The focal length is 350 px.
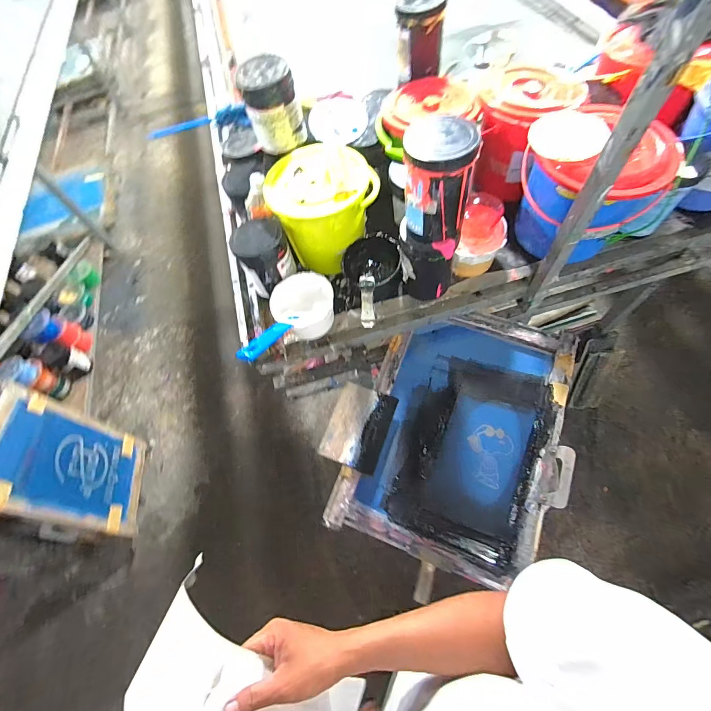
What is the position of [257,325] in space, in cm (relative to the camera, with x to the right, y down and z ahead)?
(-21.8, -6.7, 78.4)

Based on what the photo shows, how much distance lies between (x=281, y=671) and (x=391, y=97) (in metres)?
1.017

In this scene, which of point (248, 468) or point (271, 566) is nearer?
point (271, 566)

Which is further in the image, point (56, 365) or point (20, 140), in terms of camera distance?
point (56, 365)

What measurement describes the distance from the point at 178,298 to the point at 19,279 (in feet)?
2.285

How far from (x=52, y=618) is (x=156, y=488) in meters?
0.549

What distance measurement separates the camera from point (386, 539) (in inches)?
27.70

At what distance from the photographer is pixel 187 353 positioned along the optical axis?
5.987 ft

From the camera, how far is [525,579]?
14.96 inches

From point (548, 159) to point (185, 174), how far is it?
251.3 centimetres

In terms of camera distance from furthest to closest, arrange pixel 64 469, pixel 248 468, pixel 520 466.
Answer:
pixel 248 468 > pixel 64 469 > pixel 520 466

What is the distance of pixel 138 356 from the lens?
1.845m

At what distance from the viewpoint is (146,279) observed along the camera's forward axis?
2.118 meters

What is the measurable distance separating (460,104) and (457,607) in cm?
89.2

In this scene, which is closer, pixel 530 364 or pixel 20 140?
pixel 530 364

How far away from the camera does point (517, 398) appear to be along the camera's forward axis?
803mm

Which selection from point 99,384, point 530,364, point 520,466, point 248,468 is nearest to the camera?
point 520,466

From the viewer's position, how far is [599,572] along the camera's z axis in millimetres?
1246

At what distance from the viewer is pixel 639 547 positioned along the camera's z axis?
115.2 cm

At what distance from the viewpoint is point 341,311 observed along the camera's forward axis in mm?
810

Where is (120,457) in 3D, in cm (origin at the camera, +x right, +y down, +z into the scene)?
(-94.7, 41.1, 143.2)

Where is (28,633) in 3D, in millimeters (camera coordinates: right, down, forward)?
(-1233, 1049, 1338)

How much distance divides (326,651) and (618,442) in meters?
1.543
